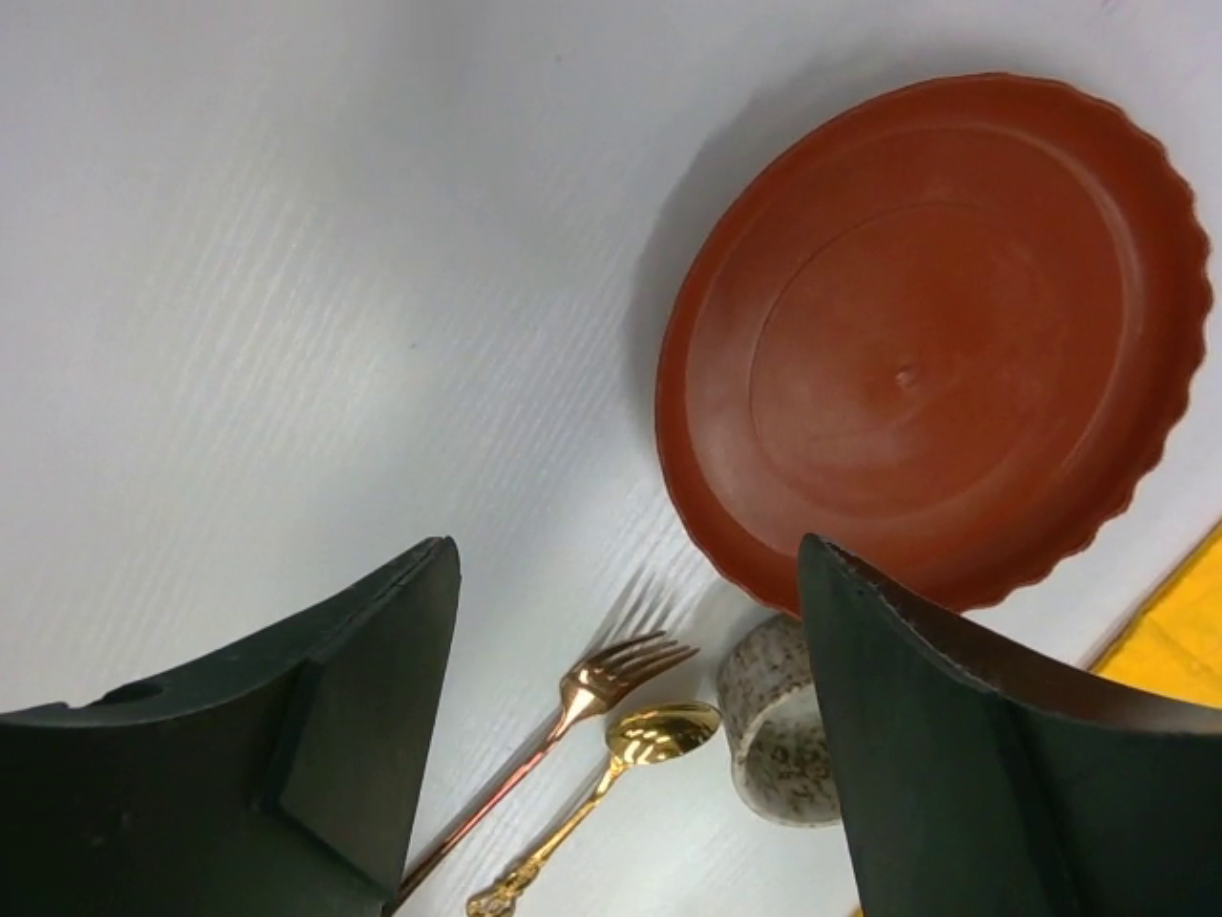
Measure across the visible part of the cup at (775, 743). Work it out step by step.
Real size ≈ 7.2 cm
Opposite edges: (752, 629), (792, 825)
Apparent size = √((792 - 752)² + (825 - 629)²) = 200 px
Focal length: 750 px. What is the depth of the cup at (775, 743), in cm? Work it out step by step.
Depth = focal length × real size / apparent size = 750 × 7.2 / 200 = 27.0 cm
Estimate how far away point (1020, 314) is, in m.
0.231
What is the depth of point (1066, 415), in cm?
24.8
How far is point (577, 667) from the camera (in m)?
0.268
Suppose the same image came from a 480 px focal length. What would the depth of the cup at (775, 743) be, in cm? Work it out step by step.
Depth = focal length × real size / apparent size = 480 × 7.2 / 200 = 17.3 cm
